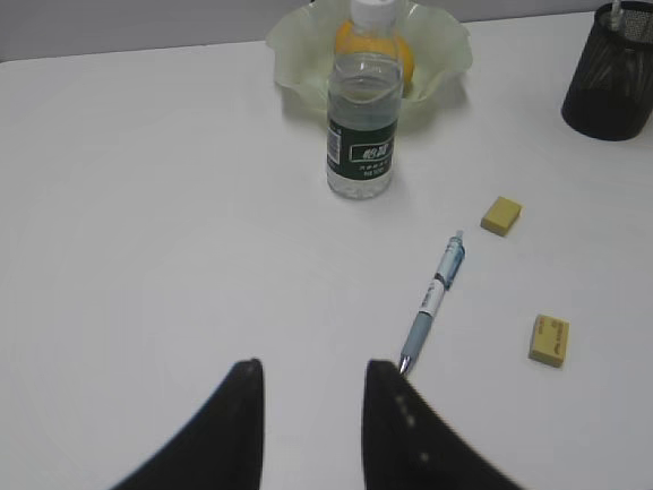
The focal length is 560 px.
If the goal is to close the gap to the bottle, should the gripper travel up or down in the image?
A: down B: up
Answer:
B
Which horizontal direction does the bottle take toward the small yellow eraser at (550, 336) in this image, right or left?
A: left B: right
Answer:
B
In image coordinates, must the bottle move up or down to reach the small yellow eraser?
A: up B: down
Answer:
B
